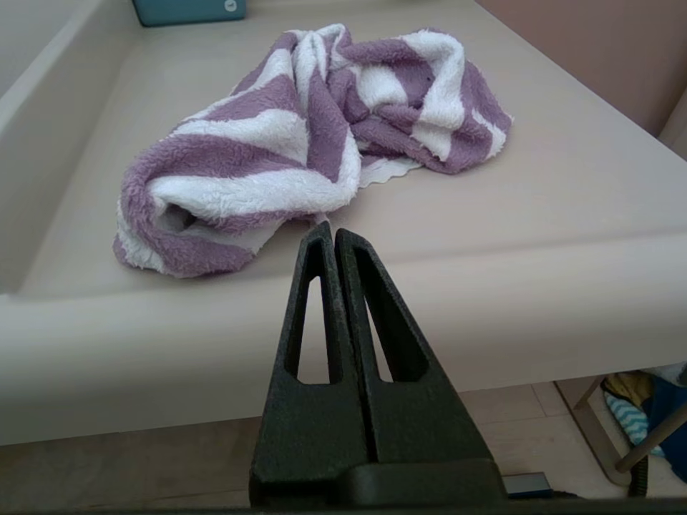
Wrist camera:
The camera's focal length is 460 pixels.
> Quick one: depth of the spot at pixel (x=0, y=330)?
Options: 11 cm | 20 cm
20 cm
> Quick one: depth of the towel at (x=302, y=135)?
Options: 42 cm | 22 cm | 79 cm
22 cm
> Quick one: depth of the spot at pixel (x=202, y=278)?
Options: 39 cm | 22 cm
22 cm
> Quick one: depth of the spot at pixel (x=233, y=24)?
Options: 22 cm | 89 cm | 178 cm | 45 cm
45 cm
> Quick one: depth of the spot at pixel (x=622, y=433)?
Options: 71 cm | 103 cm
103 cm
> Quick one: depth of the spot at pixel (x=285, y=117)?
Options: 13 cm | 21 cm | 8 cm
21 cm
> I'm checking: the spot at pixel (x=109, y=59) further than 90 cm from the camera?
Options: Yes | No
No
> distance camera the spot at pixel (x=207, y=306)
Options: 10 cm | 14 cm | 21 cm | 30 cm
21 cm
